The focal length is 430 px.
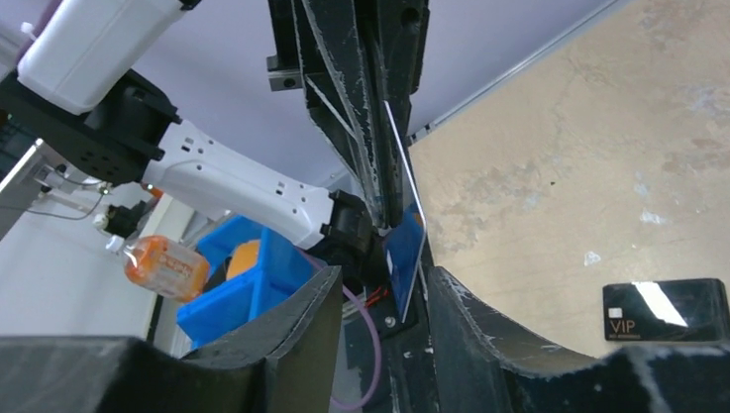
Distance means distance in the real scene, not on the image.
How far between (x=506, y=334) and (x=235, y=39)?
0.677m

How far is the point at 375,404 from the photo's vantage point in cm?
51.3

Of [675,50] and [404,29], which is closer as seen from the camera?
[404,29]

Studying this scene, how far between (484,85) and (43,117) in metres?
0.612

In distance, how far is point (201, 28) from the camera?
2.109 ft

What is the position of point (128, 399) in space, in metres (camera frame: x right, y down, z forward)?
(-0.018, 0.015, 0.034)

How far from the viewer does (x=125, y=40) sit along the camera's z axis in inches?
12.34

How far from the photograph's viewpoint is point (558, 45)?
650 mm

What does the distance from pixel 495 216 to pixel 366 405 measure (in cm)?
28.3

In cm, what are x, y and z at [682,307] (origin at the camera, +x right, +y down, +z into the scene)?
(27.3, 8.7, 35.2)

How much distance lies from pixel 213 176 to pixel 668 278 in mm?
452

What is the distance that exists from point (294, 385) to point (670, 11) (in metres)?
0.671

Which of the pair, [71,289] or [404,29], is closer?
[404,29]

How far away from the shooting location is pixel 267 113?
0.755 meters

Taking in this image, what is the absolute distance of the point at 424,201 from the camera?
65.2 centimetres

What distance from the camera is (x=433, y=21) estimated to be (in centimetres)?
66.3

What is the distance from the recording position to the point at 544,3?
65.5 centimetres

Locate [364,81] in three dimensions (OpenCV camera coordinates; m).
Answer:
(0.000, -0.048, 0.165)

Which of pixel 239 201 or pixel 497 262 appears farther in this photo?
pixel 497 262

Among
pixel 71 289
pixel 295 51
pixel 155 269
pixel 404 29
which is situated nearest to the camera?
pixel 404 29

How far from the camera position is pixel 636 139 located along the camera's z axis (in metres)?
0.471

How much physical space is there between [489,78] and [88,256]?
2.678 meters

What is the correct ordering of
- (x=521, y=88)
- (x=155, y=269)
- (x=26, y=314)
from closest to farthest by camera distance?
(x=521, y=88)
(x=155, y=269)
(x=26, y=314)
